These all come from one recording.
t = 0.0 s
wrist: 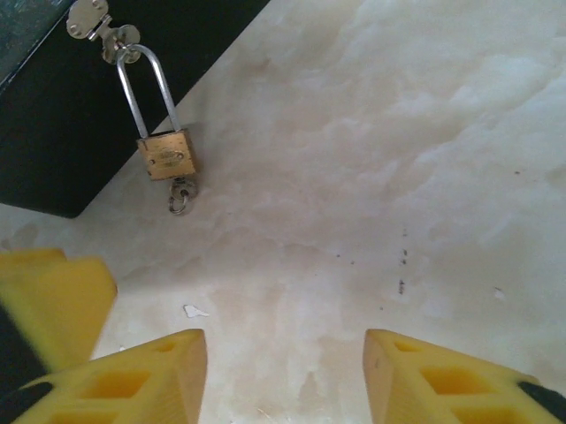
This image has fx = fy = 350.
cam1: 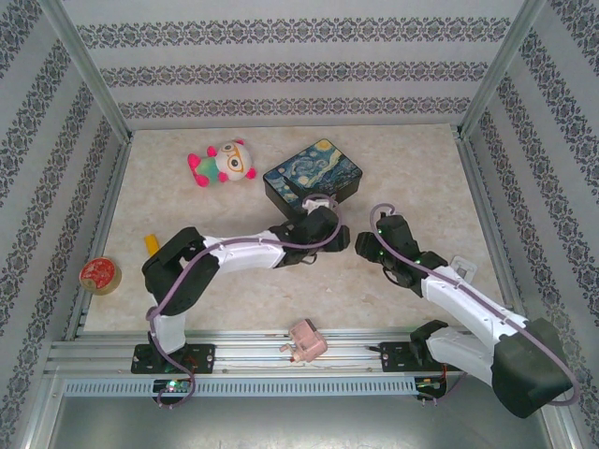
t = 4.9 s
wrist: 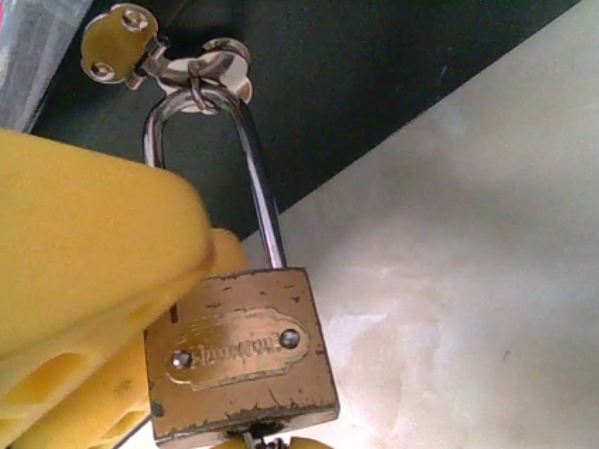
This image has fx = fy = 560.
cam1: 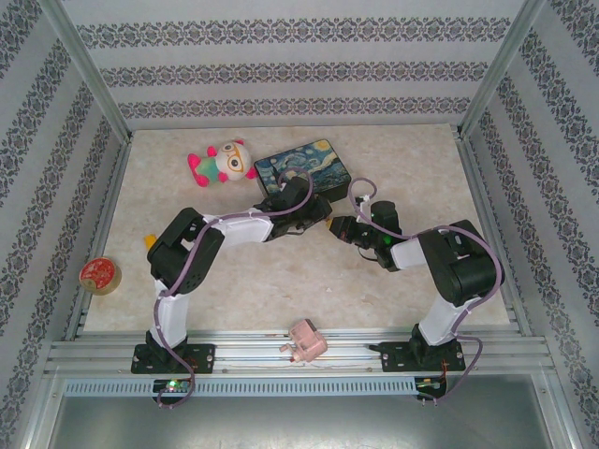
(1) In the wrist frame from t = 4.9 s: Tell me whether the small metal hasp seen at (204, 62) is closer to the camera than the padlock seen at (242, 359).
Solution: No
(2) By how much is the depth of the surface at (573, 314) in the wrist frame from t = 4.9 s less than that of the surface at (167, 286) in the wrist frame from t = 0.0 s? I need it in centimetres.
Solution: 9.7 cm
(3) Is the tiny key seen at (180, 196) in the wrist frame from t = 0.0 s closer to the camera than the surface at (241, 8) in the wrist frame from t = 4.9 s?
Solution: No
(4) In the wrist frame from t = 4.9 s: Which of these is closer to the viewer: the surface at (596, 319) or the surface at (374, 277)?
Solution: The surface at (596, 319)
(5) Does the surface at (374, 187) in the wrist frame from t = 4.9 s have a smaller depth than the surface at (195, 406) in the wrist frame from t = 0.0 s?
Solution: No
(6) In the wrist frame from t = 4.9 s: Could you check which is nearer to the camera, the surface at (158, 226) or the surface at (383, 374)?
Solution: The surface at (158, 226)
